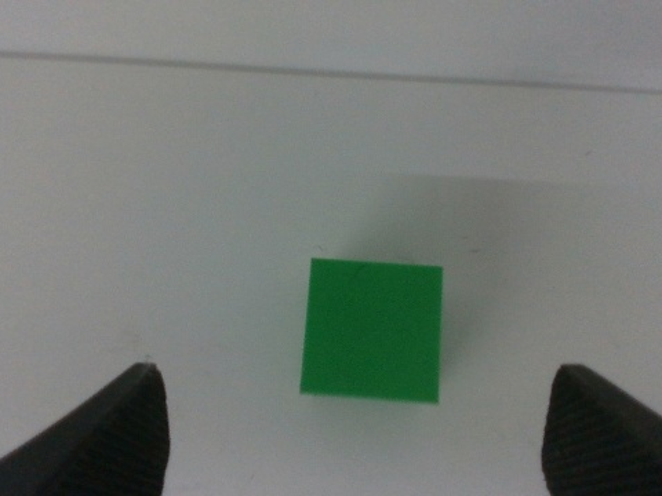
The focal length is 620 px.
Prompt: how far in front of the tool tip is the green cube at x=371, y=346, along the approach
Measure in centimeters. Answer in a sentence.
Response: The green cube at x=371, y=346 is 10.6 cm ahead.

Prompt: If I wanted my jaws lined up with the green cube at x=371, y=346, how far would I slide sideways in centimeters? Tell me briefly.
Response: For the green cube at x=371, y=346: 1.2 cm right.

